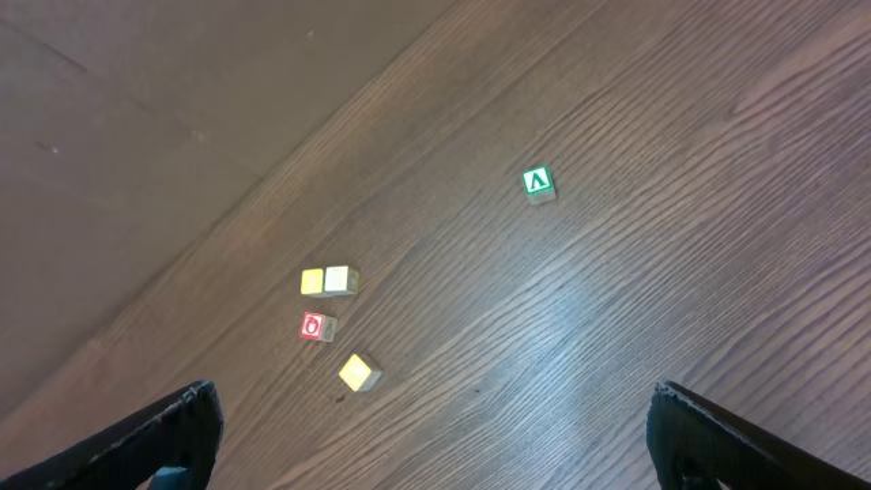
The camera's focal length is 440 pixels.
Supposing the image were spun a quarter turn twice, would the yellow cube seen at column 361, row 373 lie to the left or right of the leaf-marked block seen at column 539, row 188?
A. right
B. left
A.
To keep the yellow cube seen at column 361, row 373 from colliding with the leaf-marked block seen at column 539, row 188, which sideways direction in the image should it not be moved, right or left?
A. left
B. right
B.
